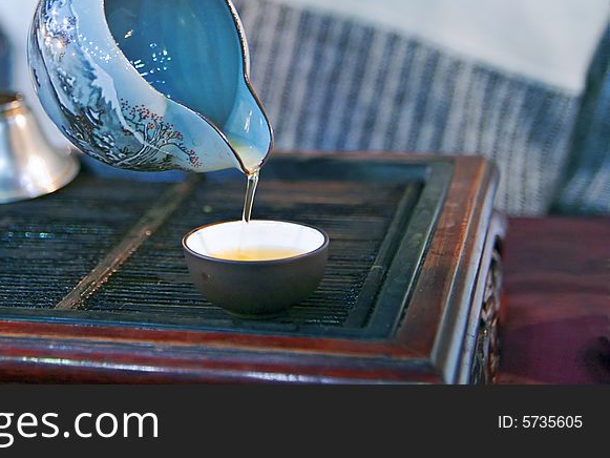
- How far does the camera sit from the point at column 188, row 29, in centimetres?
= 74
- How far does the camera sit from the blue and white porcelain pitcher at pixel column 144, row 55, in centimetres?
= 73
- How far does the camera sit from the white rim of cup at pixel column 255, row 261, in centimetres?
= 65
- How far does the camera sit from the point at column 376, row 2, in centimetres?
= 101
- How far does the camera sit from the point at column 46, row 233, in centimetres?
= 79
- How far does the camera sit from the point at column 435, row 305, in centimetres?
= 65
